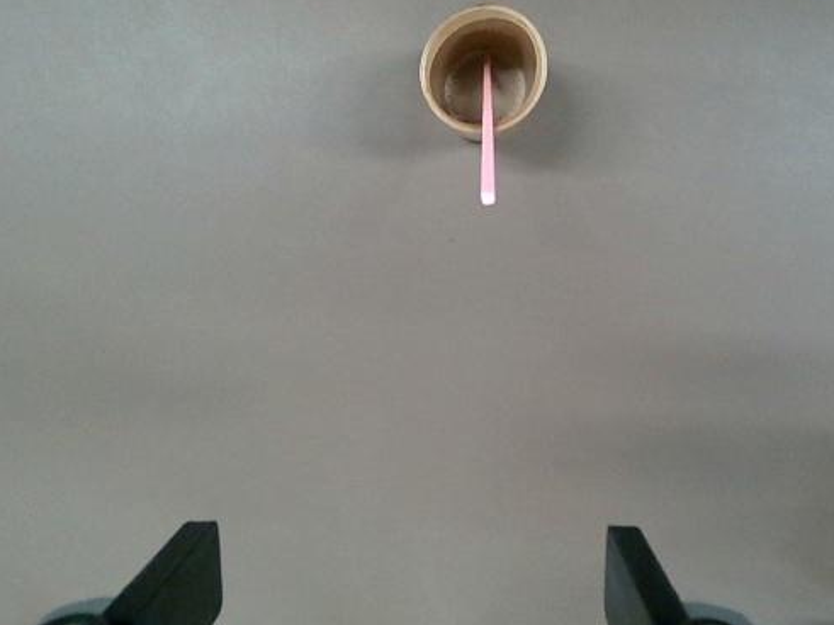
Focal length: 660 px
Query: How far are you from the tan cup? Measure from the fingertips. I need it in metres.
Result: 0.384 meters.
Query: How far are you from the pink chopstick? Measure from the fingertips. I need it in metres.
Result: 0.385 meters.
